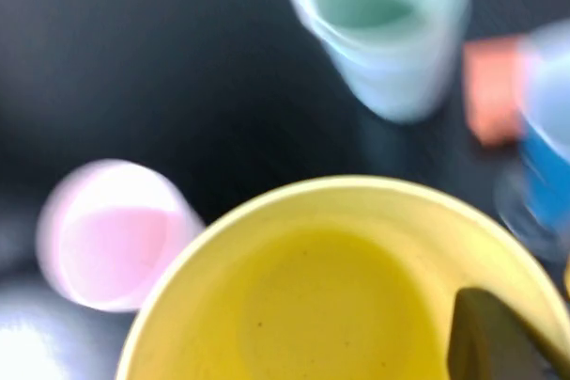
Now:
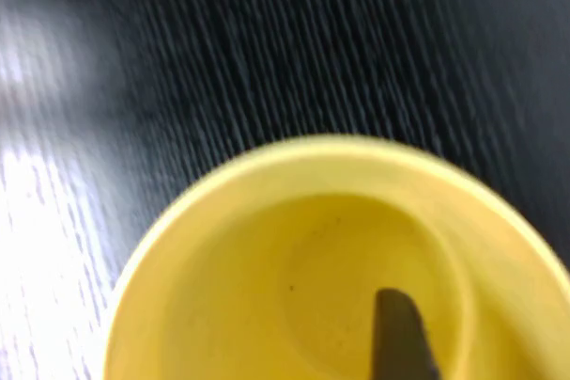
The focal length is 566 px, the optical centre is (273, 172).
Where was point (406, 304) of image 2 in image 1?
on the gripper
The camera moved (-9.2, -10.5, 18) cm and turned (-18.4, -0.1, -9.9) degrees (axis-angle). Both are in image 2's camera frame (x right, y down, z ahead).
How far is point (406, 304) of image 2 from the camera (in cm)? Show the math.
Same point in image 1: it moves with the camera, so can't triangulate
Depth ≈ 10.6 cm
